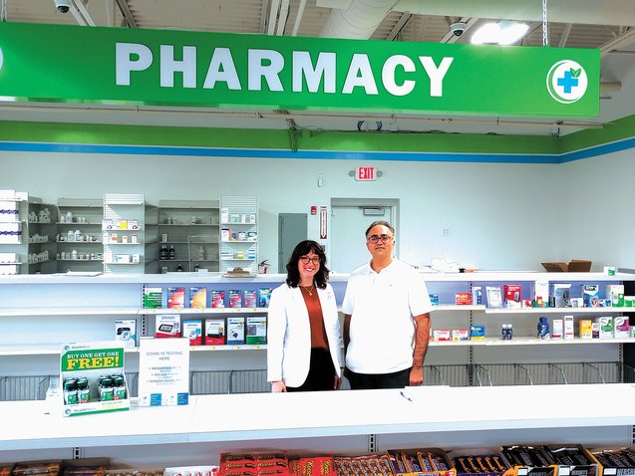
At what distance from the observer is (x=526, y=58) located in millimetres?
3038

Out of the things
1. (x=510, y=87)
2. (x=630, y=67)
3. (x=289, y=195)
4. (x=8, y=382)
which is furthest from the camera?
(x=289, y=195)

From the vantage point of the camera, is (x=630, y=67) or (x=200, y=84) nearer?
(x=200, y=84)

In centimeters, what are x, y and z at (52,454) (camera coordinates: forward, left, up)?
(248, 114, -93)

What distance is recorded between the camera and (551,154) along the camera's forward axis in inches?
438

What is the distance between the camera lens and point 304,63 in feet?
9.47

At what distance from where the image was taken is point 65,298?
207 inches

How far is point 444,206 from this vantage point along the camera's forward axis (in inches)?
428

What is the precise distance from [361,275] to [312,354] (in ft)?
1.94

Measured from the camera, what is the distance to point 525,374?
5.77 meters

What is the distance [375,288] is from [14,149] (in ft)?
29.5

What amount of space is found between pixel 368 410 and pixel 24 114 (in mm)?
9779

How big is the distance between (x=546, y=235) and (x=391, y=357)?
28.5ft

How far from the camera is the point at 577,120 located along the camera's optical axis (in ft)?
31.2

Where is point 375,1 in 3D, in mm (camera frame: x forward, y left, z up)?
(4577, -473, 1927)

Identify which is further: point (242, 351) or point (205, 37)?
point (242, 351)

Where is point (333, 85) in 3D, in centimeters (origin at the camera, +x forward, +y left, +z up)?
(289, -8, 78)

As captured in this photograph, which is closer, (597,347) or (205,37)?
(205,37)

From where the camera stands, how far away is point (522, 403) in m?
2.60

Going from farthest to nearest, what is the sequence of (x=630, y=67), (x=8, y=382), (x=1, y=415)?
1. (x=630, y=67)
2. (x=8, y=382)
3. (x=1, y=415)

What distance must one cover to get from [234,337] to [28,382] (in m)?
1.88

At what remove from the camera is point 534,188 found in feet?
36.3

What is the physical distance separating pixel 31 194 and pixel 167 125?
2.67 m
